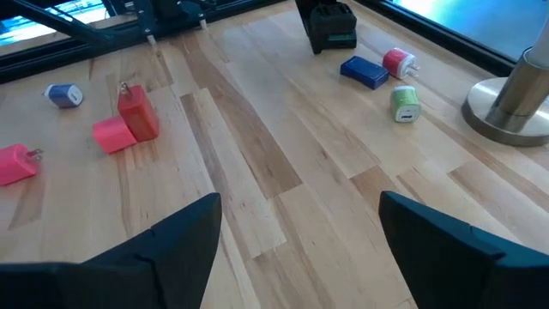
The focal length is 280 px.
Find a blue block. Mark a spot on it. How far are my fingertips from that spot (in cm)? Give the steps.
Where the fingertips would meet: pixel (307, 200), depth ≈ 10.9 cm
Blue block: pixel (358, 69), depth ≈ 39.6 cm
Forward = object depth − fingertip depth = 39.6 − 10.9 = 28.7 cm
Right of the fingertips ≈ 10.1 cm
Down from the fingertips ≈ -13.9 cm
Straight-line distance = √(forward² + right² + down²) = √(28.7² + 10.1² + (-13.9)²) = 33.5 cm
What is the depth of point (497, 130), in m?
0.304
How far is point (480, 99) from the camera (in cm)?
32.8
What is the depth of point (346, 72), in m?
0.409
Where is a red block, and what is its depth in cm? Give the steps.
Position in the image: (135, 110)
Opposite edges: (124, 88), (151, 139)
Size in pixels = √((151 − 124)² + (139 − 88)²) = 58 px
Real size ≈ 6.9 cm
Depth = focal length × real size / size in pixels = 280 × 6.9 / 58 = 33.3 cm
